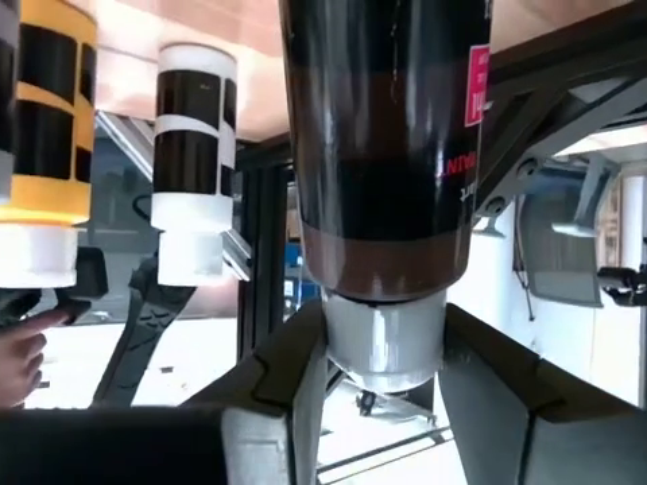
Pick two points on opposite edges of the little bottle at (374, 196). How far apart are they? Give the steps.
Actual size ≈ 3.2 cm
Edge pixels: (298, 196), (473, 196)
Apparent size = 473 - 298 = 175 px
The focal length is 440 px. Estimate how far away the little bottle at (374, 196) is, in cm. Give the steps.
Distance from the camera = focal length · actual size / apparent size = 440 · 3.2 / 175 = 8.0 cm
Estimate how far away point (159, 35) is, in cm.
17.4
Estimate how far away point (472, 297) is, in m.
3.670
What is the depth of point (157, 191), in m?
0.178
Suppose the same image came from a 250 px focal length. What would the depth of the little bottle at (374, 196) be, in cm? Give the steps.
Distance from the camera = focal length · actual size / apparent size = 250 · 3.2 / 175 = 4.6 cm
